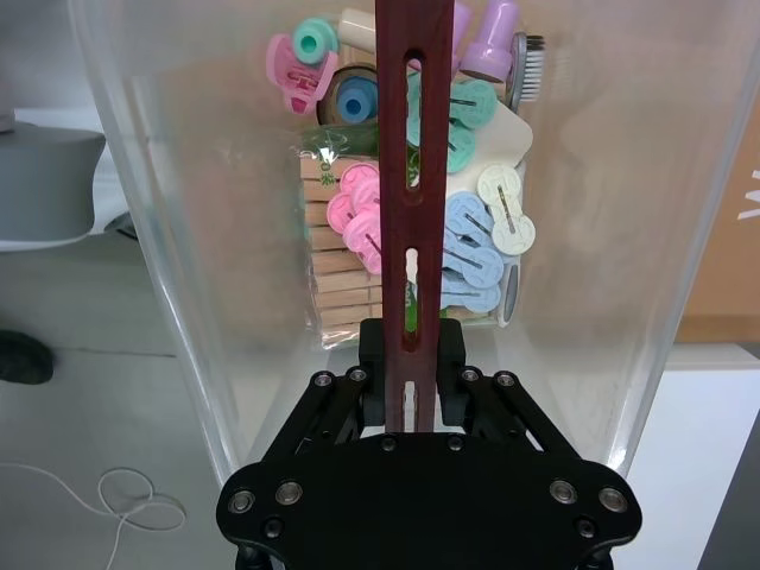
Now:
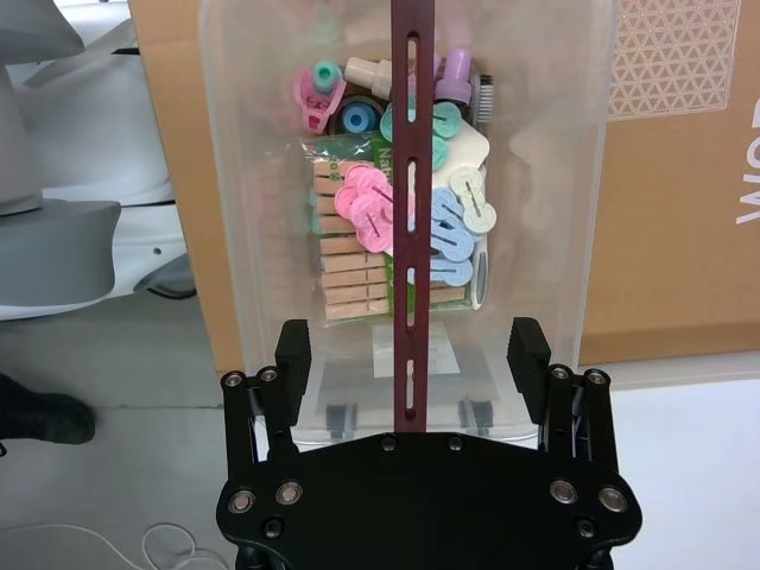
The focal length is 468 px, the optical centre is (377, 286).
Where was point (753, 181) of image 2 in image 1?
out of view
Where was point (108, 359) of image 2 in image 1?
[70, 299]
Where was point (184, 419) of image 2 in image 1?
[148, 367]
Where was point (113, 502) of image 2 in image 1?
[69, 445]
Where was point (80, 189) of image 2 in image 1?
[54, 113]
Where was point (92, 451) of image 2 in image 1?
[49, 392]
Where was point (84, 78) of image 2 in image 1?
out of view
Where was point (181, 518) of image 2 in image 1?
[139, 463]
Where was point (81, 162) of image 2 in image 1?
[56, 84]
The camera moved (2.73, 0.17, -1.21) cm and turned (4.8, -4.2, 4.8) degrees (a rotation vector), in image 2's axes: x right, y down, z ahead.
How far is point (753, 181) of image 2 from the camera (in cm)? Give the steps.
Same point in image 1: out of view, so can't triangulate
Estimated depth ~ 38.0 cm
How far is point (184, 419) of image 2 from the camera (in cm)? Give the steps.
Same point in image 1: (148, 367)
Lens distortion: small
Corrected for the turn = (148, 367) rotated by (-4.8, 4.2, -4.8) degrees = (194, 422)
Parallax in x = 194 - 184 = 10 px
Pixels from centre = 194 - 377 = -183 px
Depth = (focal length * move right - pixels from centre * move ahead) / parallax = (468 * 2.73 - (-183) * (-1.21)) / 10 = (1277.64 - 221.43) / 10 = 1056.21 / 10 = 105.6 cm
